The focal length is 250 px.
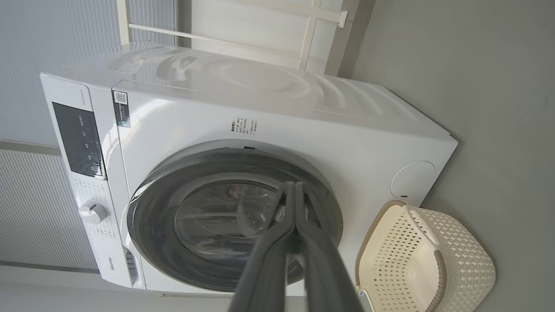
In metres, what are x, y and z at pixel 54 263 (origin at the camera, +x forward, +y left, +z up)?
(1.927, 1.683, -0.817)

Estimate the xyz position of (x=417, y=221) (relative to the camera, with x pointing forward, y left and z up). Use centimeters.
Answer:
(45.7, -25.8, -12.2)

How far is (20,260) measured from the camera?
187.0 cm

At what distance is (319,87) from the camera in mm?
614

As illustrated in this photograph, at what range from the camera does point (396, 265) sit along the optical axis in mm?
635

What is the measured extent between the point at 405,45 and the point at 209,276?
885mm

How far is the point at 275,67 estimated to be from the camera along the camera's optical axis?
68.3 centimetres

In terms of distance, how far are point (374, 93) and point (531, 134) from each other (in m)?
0.34

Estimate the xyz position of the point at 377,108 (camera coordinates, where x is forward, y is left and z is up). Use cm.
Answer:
(56.2, -22.7, 10.8)

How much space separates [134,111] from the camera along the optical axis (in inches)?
16.92

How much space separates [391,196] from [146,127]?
52.6 centimetres

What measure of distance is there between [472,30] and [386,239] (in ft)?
1.70

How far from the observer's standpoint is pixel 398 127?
0.49m

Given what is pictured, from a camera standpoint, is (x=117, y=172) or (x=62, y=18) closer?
(x=117, y=172)

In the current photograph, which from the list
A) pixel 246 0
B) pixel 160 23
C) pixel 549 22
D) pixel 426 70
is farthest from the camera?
pixel 160 23

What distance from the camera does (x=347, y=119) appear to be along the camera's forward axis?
48.1 centimetres

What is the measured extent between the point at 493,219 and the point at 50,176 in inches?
82.61

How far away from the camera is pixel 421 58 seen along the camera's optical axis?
686 millimetres

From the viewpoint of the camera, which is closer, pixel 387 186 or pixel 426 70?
pixel 387 186

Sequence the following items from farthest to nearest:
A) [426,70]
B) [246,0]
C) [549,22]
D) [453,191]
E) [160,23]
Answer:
[160,23], [246,0], [426,70], [453,191], [549,22]

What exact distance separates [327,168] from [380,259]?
31.1cm

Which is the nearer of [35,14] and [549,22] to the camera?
[549,22]

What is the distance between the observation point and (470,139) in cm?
50.3
